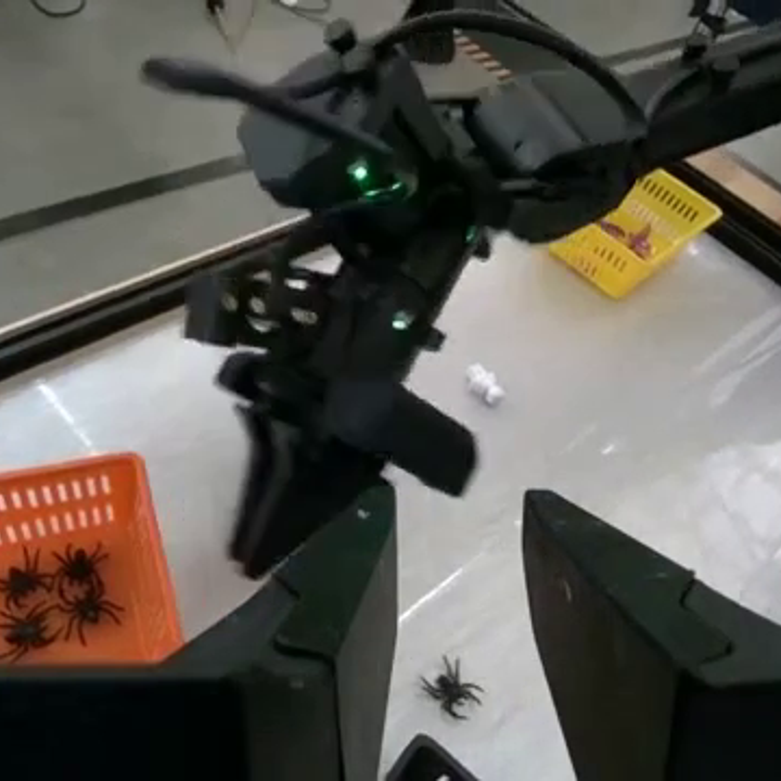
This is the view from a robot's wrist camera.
| the small black spider at pixel (85,608) left/right of gripper | left |
| the tiny black spider decoration at pixel (29,636) in-plane gripper correction (mm; positive means right and down) | -194, 175 |
| the small black spider at pixel (85,608) distance to camera (mm) | 361 |
